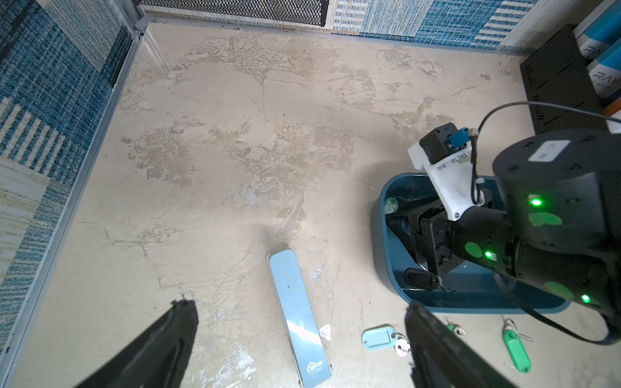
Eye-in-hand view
Q1. How far ahead of your fingertips is the green tag seen at 512,338, counting only the way the gripper faces? Roughly is fine.
A1. approximately 119 mm

Q2. Starting from the current fingertip position, how should the arm move in the gripper frame to reach the long pale blue case seen at 313,367? Roughly is fine.
A2. 14 mm right / 176 mm down / 64 mm forward

Q3. the move, not forward, that aims the claw at the green tag seen at 512,338? Roughly is fine.
A3. 294 mm right / 224 mm down

